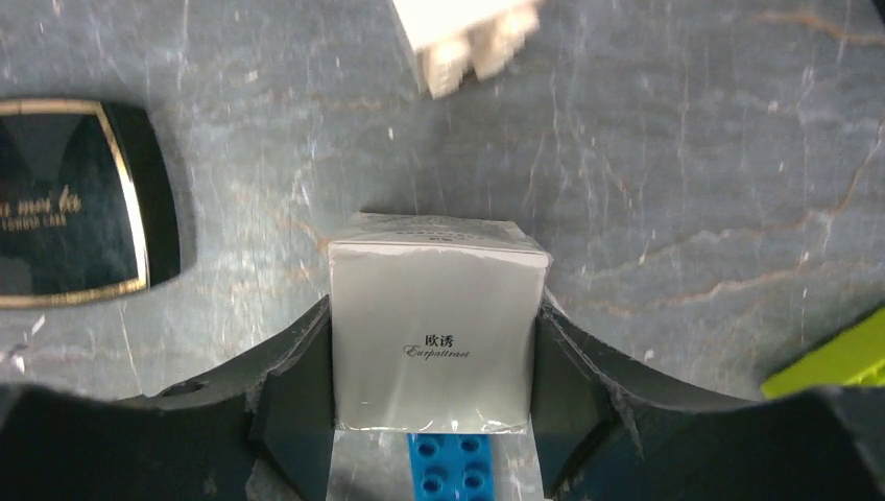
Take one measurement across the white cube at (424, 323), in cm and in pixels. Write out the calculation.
Real span ≈ 5.2 cm
Endpoints: (332, 321), (532, 327)
Span in pixels = √((532 - 332)² + (327 - 321)²) = 200 px
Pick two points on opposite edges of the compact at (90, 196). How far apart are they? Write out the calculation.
Real span ≈ 6.3 cm
Endpoints: (90, 101), (90, 300)
Span in pixels = 300 - 101 = 199 px
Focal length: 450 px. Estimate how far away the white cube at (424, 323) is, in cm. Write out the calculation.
Distance from the camera = focal length · real span / span in pixels = 450 · 5.2 / 200 = 11.7 cm
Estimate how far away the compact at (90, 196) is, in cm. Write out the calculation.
Distance from the camera = focal length · real span / span in pixels = 450 · 6.3 / 199 = 14.2 cm
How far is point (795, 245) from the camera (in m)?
0.170
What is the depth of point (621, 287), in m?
0.172
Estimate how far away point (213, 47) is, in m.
0.150
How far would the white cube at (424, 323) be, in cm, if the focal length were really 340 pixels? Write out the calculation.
Distance from the camera = focal length · real span / span in pixels = 340 · 5.2 / 200 = 8.8 cm
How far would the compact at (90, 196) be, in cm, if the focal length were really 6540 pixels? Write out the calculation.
Distance from the camera = focal length · real span / span in pixels = 6540 · 6.3 / 199 = 207.0 cm
